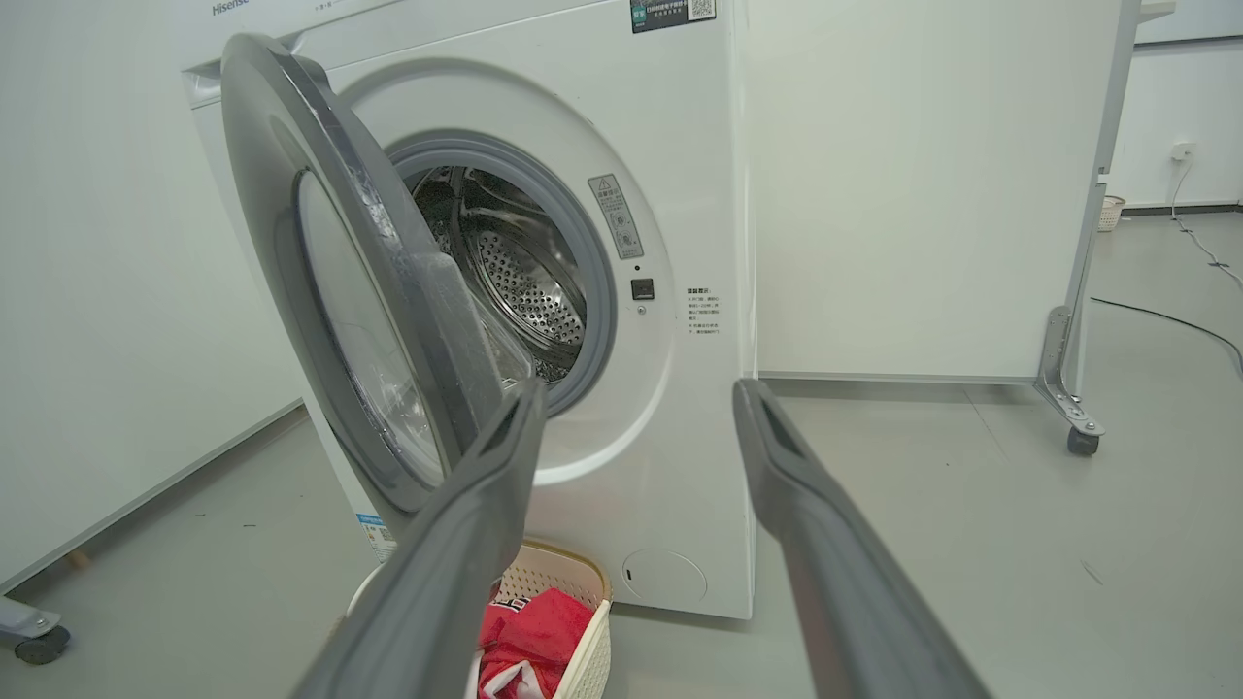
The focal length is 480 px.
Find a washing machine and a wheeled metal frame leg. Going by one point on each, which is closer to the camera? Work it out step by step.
Washing machine: at (477, 156), depth ≈ 44.4 cm
Wheeled metal frame leg: at (1051, 384), depth ≈ 97.2 cm
Depths: 44.4 < 97.2
Closer: washing machine
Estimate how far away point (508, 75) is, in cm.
40.0
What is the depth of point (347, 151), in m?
0.232
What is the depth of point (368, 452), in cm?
51.6
